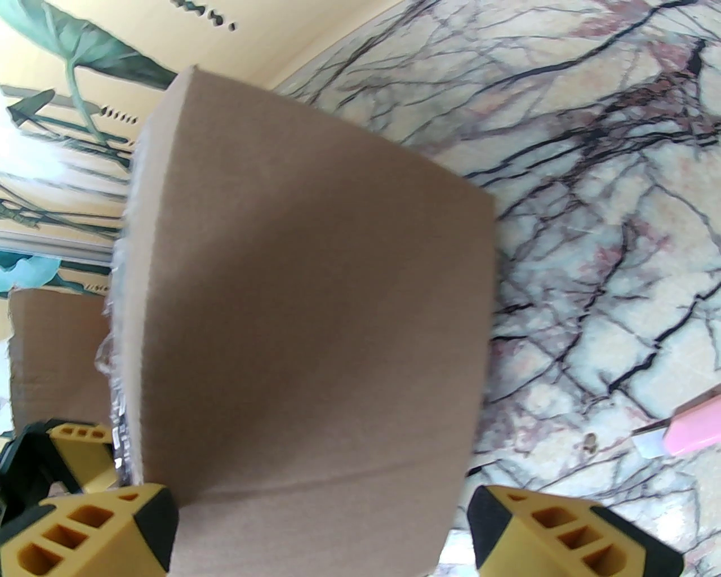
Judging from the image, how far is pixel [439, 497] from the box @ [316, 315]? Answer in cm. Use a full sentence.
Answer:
The direct distance between pixel [439, 497] and the box @ [316, 315] works out to 11.6 centimetres.
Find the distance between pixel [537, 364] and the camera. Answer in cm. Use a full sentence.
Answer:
From the lens, pixel [537, 364] is about 18.8 centimetres away.
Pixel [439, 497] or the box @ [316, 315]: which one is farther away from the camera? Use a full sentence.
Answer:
Between pixel [439, 497] and the box @ [316, 315], the object deeper in the scene is pixel [439, 497].
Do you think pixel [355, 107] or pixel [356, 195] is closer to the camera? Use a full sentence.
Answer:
Looking at pixel [355, 107] and pixel [356, 195], what sits nearer the lens is pixel [356, 195].
